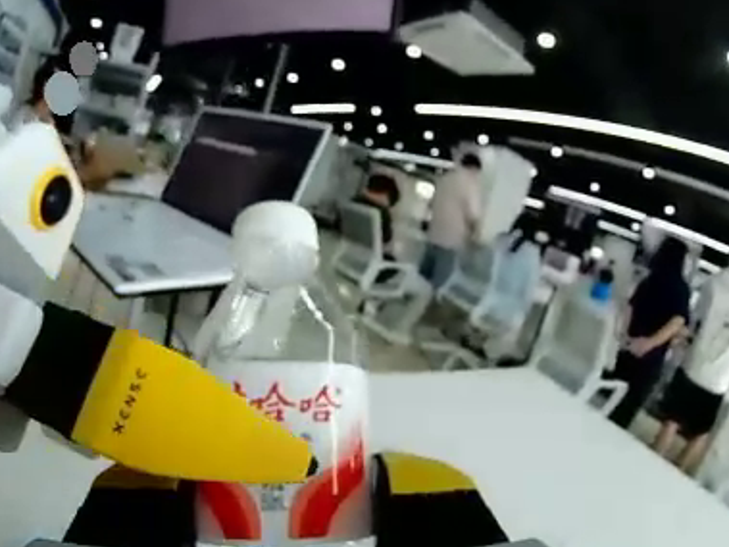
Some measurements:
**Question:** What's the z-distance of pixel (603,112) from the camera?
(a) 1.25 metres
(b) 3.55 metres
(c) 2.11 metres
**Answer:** (b)

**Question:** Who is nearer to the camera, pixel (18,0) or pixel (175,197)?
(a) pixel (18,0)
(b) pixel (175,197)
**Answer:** (b)

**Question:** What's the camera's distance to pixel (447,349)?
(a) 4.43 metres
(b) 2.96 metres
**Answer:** (b)

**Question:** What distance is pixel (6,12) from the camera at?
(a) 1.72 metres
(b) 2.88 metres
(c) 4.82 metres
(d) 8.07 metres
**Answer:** (a)

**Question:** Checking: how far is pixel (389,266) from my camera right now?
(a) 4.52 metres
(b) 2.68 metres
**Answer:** (b)

